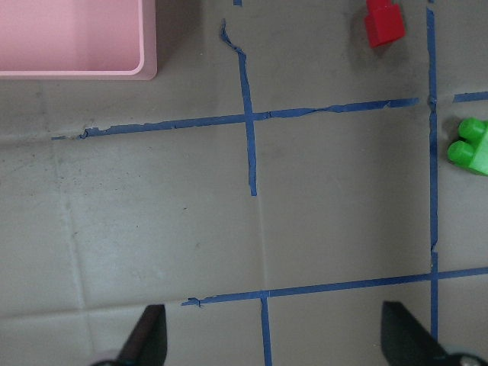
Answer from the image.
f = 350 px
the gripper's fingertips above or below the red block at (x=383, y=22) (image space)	below
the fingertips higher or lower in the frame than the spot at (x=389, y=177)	lower
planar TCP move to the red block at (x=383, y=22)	14.8 centimeters to the right and 22.1 centimeters up
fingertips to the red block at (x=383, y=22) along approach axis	26.9 centimeters
